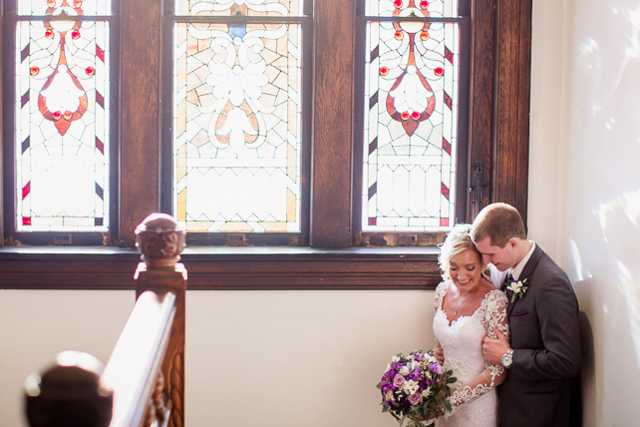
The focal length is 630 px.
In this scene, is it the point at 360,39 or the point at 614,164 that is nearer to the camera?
the point at 614,164

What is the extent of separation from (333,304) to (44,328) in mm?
1417

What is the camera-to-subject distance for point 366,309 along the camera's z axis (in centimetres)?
313

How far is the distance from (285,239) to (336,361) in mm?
653

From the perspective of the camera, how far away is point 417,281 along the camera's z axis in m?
3.13

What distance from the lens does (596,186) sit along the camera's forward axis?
2.74 m

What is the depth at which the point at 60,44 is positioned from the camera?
3038mm

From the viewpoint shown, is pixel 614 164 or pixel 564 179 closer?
pixel 614 164

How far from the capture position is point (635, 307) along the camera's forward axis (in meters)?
2.40

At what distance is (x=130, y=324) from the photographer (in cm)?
144

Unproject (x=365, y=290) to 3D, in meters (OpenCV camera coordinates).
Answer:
(0.22, 0.38, 3.12)

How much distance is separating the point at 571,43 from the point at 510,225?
3.31 ft

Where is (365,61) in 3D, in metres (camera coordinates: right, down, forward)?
(0.23, -0.77, 3.15)

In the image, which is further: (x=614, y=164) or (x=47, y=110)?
(x=47, y=110)

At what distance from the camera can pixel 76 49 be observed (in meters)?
3.04

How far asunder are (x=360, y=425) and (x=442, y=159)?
1.40 meters

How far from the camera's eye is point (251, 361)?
122 inches

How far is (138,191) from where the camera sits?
3054 mm

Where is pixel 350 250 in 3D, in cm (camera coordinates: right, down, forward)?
(15, 18, 313)

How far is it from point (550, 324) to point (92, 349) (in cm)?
209

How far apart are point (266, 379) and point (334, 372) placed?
13.3 inches
